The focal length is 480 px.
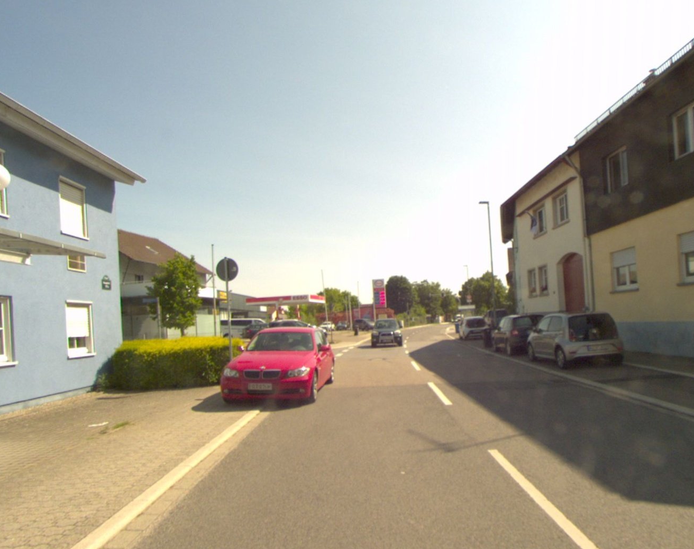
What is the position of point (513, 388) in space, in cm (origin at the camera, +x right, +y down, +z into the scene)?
(390, 263, 1058)

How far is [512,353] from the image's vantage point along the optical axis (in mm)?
16450

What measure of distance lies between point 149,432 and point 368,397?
4.40 meters

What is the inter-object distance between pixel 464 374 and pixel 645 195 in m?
7.42

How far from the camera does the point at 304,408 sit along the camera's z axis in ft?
29.8

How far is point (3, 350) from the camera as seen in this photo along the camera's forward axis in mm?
9633

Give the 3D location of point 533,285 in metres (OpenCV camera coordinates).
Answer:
(9.48, 0.59, 23.36)

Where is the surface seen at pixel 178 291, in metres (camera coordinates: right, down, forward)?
(-8.74, 1.07, 26.76)

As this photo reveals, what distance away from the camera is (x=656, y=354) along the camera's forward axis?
12.9m

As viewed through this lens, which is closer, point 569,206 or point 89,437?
point 89,437

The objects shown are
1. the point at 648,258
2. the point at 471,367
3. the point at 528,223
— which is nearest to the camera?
the point at 648,258

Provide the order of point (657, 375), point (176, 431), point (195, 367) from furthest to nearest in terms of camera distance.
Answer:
point (195, 367)
point (657, 375)
point (176, 431)

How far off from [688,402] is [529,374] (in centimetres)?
541

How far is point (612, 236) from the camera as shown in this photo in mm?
15378

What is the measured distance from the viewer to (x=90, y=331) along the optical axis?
479 inches

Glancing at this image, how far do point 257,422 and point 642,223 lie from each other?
40.9ft

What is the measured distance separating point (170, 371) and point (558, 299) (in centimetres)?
1553

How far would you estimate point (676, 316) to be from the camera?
39.9ft

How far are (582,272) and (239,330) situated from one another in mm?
30259

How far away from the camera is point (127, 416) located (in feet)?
30.1

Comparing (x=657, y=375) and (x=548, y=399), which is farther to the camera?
(x=657, y=375)

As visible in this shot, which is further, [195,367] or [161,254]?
[161,254]

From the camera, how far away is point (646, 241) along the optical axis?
13.5 metres
